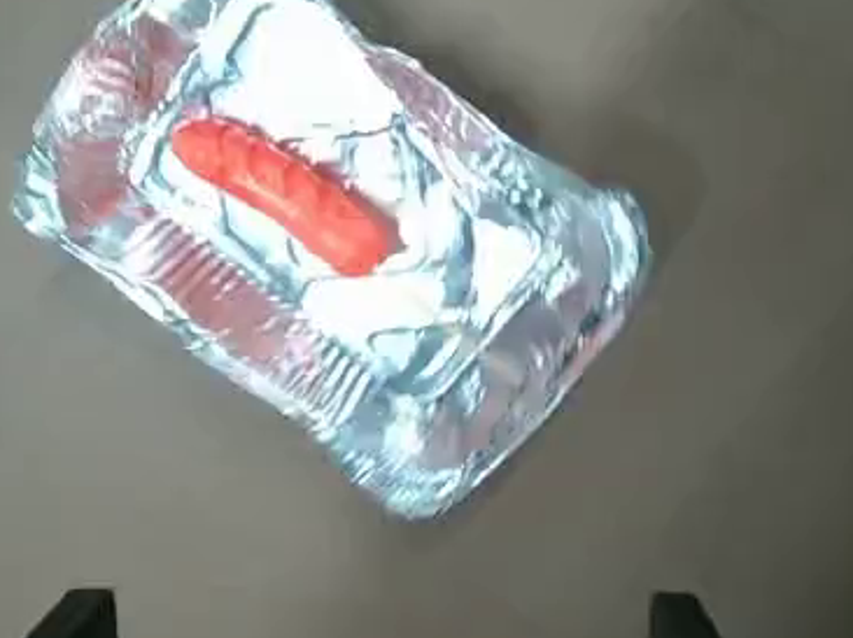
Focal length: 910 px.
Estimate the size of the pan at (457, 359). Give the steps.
True span ≈ 22.5 cm
Opposite edges: (96, 26), (568, 391)
Apparent span = √((568 − 96)² + (391 − 26)²) = 597 px
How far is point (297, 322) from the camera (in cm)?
38.9
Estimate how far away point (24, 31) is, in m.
0.38
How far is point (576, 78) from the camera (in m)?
0.37
